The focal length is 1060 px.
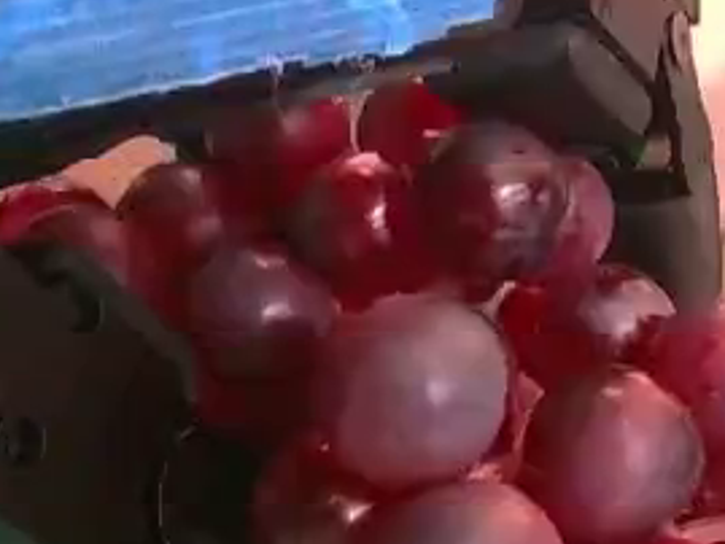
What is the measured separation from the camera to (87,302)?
0.091 metres

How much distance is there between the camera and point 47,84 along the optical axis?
0.059 metres

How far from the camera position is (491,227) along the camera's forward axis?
0.376ft

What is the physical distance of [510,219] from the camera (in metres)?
0.114

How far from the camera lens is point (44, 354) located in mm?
86

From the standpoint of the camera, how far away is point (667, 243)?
0.458 ft

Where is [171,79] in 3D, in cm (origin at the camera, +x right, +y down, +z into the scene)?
(-1.1, -1.1, 6.3)

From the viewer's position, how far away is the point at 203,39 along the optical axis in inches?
2.50

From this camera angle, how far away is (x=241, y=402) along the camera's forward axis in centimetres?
10.3

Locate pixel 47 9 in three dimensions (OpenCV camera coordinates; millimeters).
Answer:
(-16, -14, 58)

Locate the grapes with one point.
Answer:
[475, 432]
